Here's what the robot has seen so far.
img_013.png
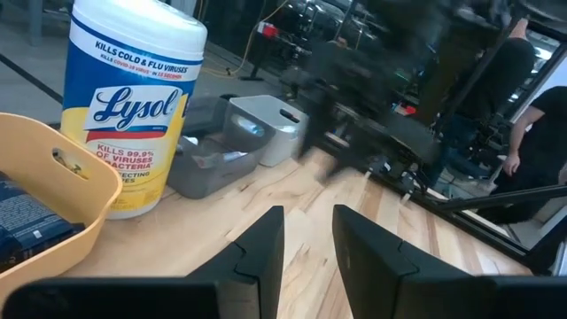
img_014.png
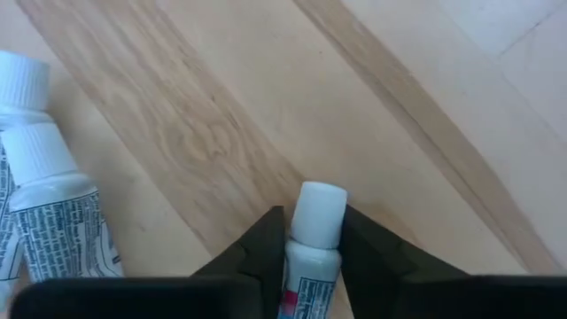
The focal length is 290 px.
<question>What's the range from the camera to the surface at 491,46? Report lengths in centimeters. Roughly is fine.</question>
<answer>11</answer>
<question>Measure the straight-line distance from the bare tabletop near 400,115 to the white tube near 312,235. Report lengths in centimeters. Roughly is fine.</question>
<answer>6</answer>
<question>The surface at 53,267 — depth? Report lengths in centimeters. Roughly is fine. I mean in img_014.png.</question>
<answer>9</answer>
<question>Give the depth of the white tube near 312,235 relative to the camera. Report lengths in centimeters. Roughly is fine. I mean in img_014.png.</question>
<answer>9</answer>
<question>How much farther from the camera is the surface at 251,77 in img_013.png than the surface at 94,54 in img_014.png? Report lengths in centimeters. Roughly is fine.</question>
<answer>491</answer>
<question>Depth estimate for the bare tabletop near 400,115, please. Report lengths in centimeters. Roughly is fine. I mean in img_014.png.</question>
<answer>11</answer>
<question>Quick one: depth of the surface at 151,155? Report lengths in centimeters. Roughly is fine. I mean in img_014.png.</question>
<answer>12</answer>
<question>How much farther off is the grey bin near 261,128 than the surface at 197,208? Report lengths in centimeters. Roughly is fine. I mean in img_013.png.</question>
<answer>14</answer>
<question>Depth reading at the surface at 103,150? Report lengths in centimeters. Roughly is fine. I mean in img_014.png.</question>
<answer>12</answer>
